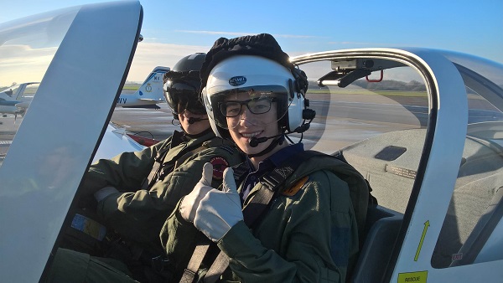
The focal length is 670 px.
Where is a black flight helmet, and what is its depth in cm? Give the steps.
Pixel: (184, 85)
Edge pixels: (177, 118), (189, 55)
Size in the image = √((189 - 177)² + (118 - 55)²) = 64 px
Real size ≈ 20.8 cm
Distance = focal length × real size / size in the image = 670 × 20.8 / 64 = 217.8 cm
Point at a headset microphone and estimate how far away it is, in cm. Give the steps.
Pixel: (260, 140)
Edge pixels: (248, 143), (283, 134)
Size in the image = √((283 - 248)² + (143 - 134)²) = 36 px
Real size ≈ 9.0 cm
Distance = focal length × real size / size in the image = 670 × 9.0 / 36 = 167.5 cm
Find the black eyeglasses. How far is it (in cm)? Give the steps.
Pixel: (251, 104)
Edge pixels: (220, 109), (277, 100)
Size in the image = √((277 - 220)² + (109 - 100)²) = 58 px
Real size ≈ 14.3 cm
Distance = focal length × real size / size in the image = 670 × 14.3 / 58 = 165.2 cm
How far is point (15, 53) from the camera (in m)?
1.525
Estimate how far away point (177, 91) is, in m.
2.169
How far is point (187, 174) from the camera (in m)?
1.990
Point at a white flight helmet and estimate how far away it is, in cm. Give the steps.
Pixel: (252, 81)
Edge pixels: (206, 84), (303, 95)
Size in the image = √((303 - 206)² + (95 - 84)²) = 98 px
Real size ≈ 24.4 cm
Distance = focal length × real size / size in the image = 670 × 24.4 / 98 = 166.8 cm
